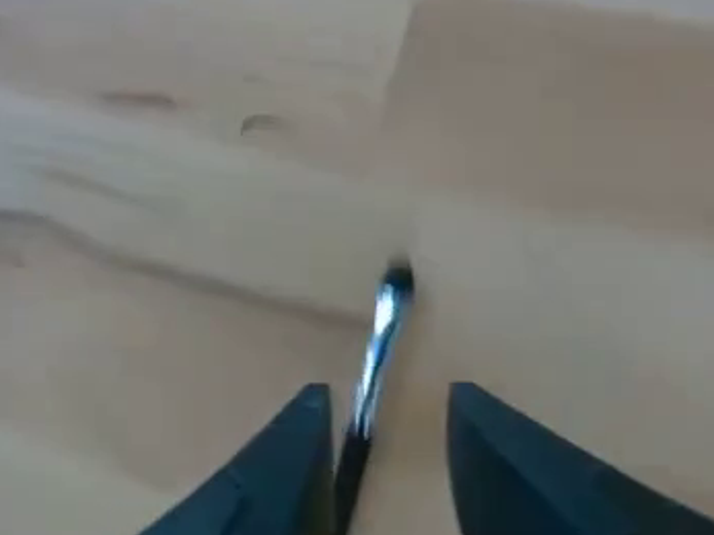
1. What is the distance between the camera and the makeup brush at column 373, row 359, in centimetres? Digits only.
15
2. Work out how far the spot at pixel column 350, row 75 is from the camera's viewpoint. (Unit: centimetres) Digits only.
15
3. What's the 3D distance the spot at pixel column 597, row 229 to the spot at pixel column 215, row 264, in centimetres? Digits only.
9
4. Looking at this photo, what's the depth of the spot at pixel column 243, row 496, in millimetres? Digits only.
67
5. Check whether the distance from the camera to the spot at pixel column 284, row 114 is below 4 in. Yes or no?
no
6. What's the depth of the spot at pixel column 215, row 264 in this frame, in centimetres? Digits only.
16
